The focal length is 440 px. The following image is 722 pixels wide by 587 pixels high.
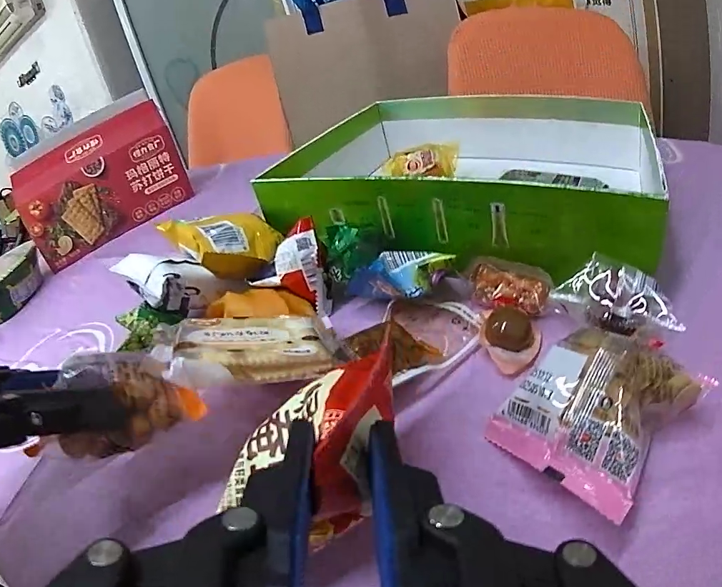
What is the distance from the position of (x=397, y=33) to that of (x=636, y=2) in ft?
1.949

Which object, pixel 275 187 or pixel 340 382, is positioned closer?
pixel 340 382

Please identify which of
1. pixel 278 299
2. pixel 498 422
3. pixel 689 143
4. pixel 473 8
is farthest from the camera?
pixel 473 8

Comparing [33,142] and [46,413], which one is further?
[33,142]

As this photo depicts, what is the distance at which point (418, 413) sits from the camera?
0.649ft

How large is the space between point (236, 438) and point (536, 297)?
0.564 ft

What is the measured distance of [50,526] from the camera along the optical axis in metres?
0.175

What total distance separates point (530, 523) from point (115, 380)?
0.574 feet

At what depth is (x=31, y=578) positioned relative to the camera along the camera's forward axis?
146 mm

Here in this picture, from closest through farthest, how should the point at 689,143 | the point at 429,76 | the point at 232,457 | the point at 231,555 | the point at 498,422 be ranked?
the point at 231,555
the point at 498,422
the point at 232,457
the point at 689,143
the point at 429,76

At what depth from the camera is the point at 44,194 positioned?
1.454 feet

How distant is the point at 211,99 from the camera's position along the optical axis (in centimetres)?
103.1

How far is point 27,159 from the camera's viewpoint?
46.0cm

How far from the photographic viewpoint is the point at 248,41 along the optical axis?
1143mm

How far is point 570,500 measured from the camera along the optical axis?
14.3cm

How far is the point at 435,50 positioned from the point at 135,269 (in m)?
0.737

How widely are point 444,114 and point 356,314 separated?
0.849ft

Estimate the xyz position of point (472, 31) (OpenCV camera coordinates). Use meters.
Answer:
(0.197, -0.455, 0.647)

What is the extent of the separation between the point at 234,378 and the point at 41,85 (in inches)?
88.62

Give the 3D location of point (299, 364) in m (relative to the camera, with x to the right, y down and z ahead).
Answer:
(-0.026, 0.030, 0.180)

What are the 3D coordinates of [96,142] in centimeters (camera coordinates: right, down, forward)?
(-33.8, -20.3, 47.3)

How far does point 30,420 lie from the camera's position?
0.406 ft

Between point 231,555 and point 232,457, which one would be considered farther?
point 232,457
